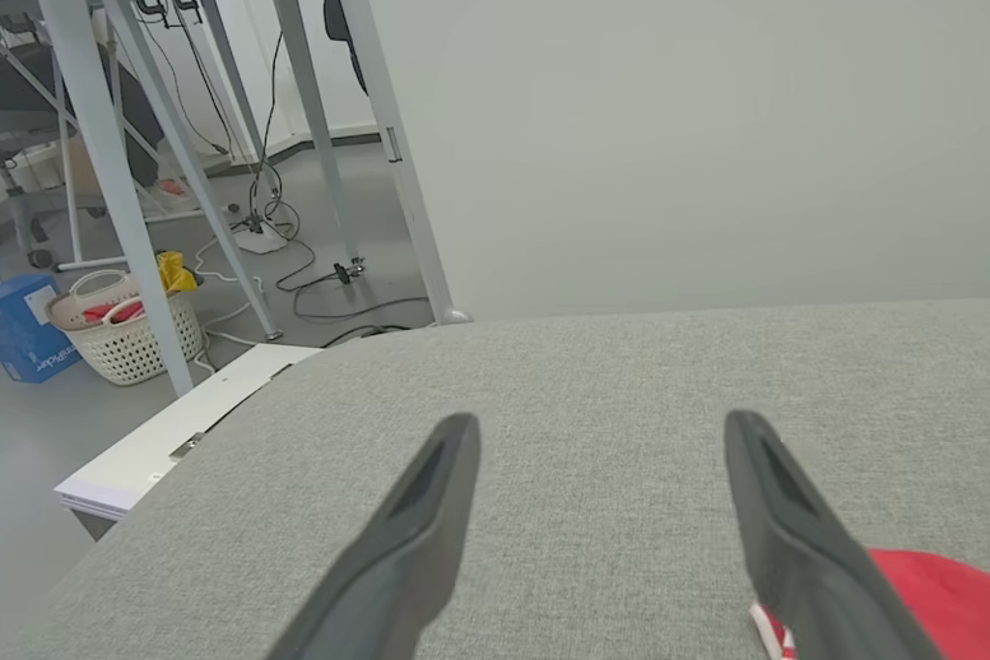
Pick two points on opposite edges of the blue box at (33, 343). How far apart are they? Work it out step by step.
Physical span: about 22.8 cm
Opposite edges: (4, 281), (49, 377)
Span in pixels = sqrt((49 - 4)^2 + (377 - 281)^2) = 106 px
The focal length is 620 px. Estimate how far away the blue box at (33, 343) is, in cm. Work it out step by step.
Depth = focal length * physical span / span in pixels = 620 * 22.8 / 106 = 133.4 cm
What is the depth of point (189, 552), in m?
0.30
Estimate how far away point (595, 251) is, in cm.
67.1
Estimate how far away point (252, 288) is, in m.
1.33
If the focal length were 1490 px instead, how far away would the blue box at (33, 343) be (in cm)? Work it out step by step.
Depth = focal length * physical span / span in pixels = 1490 * 22.8 / 106 = 320.5 cm
